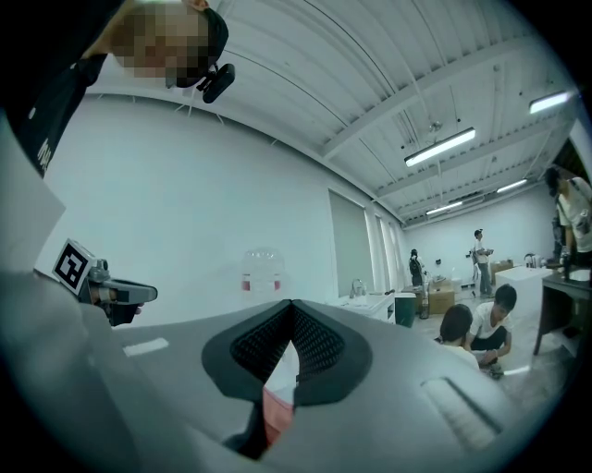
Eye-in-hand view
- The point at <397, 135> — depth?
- About 146.9 cm from the camera.
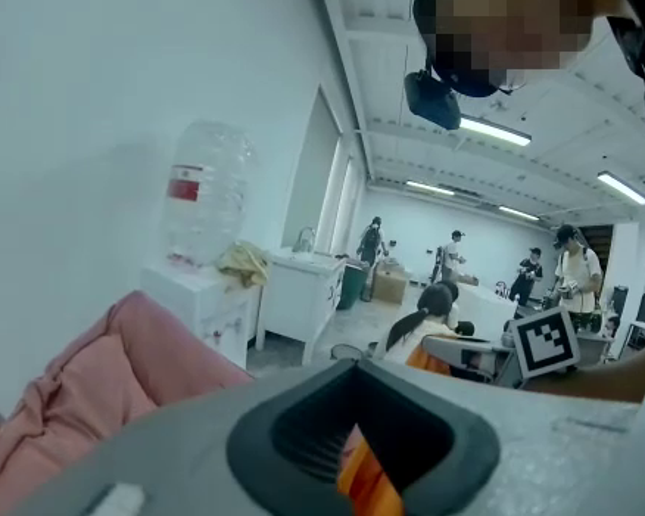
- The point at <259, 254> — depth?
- About 75.8 cm from the camera.
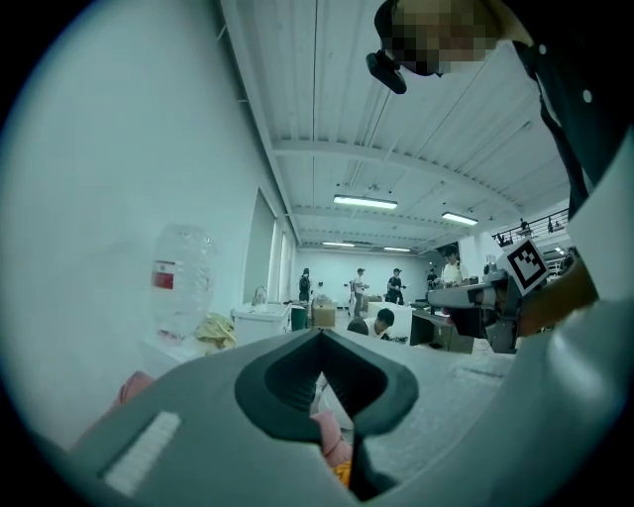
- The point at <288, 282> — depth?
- About 421.2 cm from the camera.
